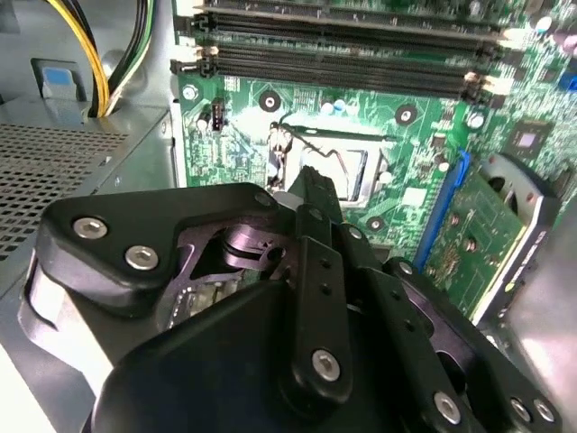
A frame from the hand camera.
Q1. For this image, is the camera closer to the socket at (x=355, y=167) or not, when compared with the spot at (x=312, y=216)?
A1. no

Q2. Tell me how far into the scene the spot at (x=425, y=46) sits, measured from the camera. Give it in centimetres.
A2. 17.1 cm

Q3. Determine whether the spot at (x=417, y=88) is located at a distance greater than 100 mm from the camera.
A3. yes

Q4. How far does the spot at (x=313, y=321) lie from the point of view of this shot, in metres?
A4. 0.072 m

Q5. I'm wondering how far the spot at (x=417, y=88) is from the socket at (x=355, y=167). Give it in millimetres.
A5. 53 mm

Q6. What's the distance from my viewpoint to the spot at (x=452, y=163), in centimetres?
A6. 21.2 cm

